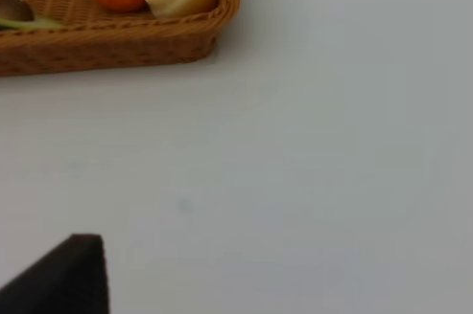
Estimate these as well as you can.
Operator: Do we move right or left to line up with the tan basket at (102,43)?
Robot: Left.
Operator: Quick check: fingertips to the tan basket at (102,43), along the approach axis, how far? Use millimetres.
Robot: About 371 mm.
